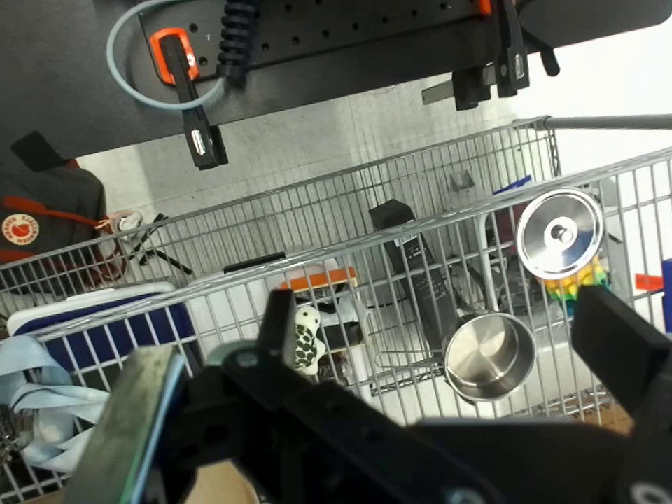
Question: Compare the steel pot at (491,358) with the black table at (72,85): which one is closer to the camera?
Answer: the black table

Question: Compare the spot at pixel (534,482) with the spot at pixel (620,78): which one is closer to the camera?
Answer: the spot at pixel (534,482)

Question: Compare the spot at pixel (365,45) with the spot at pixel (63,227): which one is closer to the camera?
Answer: the spot at pixel (365,45)

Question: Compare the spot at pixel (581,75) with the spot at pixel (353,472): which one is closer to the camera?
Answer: the spot at pixel (353,472)

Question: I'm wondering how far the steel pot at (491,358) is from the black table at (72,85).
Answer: 48.0 centimeters

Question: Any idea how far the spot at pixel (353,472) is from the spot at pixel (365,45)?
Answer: 39.5 centimeters

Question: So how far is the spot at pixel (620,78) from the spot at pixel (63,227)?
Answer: 135.0 centimeters

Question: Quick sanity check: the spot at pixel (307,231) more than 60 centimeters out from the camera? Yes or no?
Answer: yes

